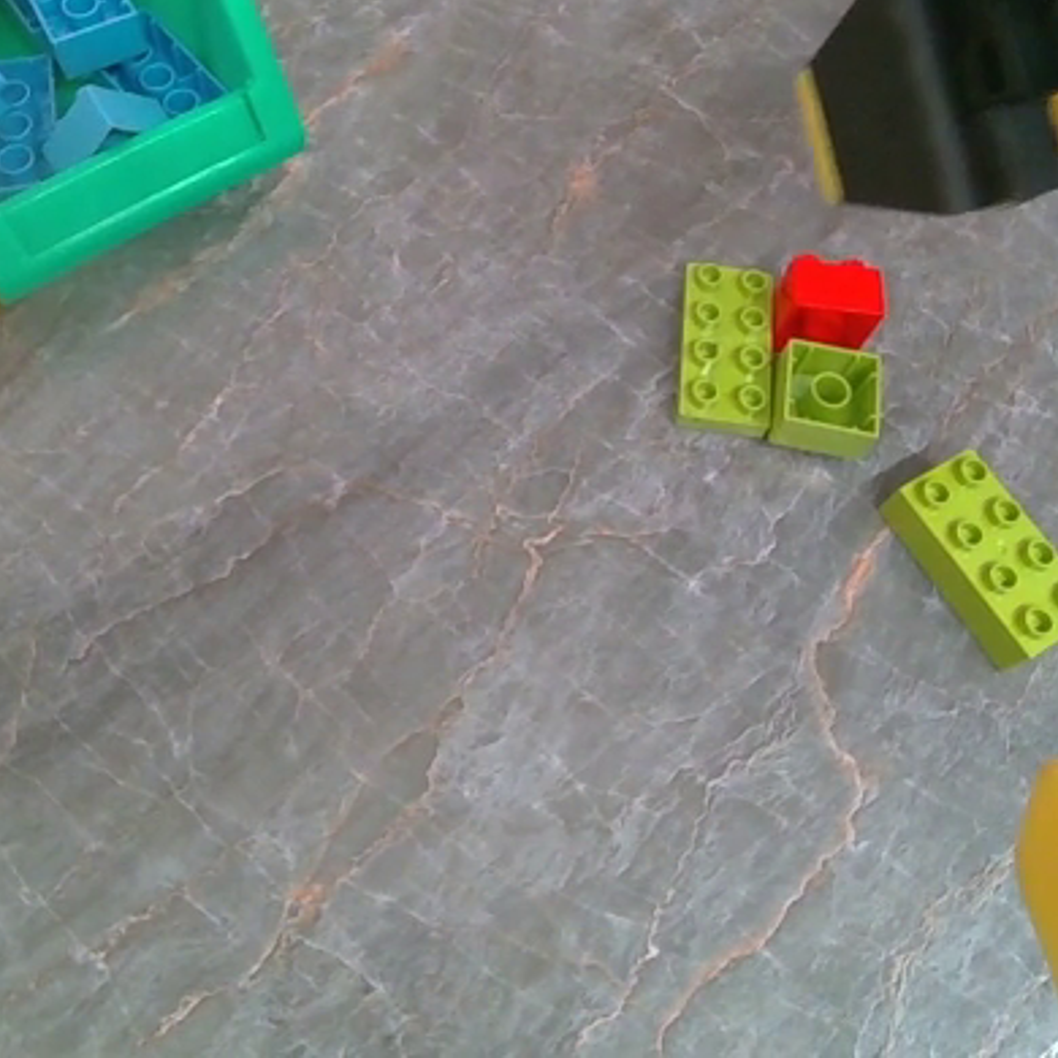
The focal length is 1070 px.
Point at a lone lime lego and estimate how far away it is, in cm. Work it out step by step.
Position in the image: (994, 554)
Opposite edges: (924, 472), (1056, 644)
Size in the image = sqrt((1056 - 924)^2 + (644 - 472)^2) = 217 px
True size: about 6.4 cm
Depth = focal length * true size / size in the image = 1070 * 6.4 / 217 = 31.6 cm
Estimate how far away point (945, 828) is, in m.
0.315
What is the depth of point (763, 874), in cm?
30.7
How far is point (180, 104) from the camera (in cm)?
39.9
